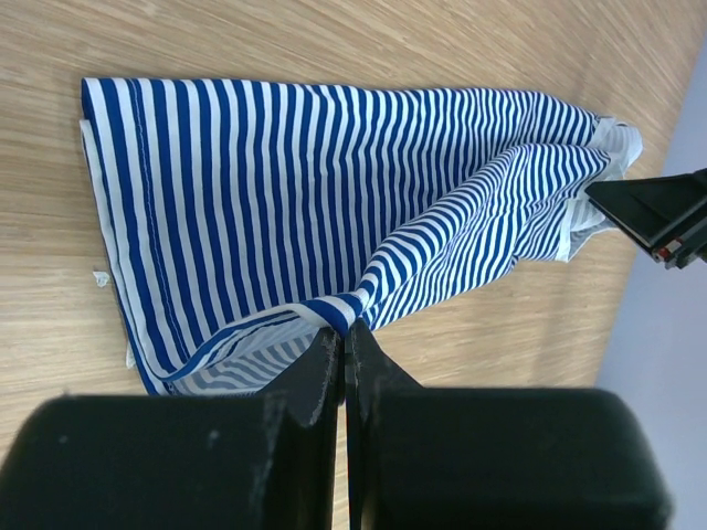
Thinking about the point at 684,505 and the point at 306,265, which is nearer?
the point at 306,265

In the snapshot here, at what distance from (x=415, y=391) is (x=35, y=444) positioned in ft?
0.093

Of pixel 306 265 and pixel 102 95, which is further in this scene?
pixel 306 265

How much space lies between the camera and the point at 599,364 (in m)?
0.733

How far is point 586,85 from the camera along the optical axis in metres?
0.445

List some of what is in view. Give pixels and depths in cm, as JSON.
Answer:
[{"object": "cloth", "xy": [331, 188], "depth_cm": 25.6}]

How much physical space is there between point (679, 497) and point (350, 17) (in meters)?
0.887

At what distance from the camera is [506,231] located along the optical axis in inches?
13.67

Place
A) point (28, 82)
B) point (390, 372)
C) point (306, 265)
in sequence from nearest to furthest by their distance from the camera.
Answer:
point (390, 372) → point (28, 82) → point (306, 265)

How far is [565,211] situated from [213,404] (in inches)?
17.01

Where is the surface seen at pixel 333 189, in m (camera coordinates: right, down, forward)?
(-0.013, -0.046, 0.257)

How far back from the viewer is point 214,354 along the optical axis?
0.646ft

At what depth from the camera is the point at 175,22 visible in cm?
18.7

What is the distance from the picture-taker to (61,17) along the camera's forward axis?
16.2 centimetres

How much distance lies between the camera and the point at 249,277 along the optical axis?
0.762 feet

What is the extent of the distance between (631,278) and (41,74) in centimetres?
82.5

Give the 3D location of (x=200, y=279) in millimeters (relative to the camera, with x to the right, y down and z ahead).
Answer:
(-77, 6, 217)

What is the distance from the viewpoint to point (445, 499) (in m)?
0.029
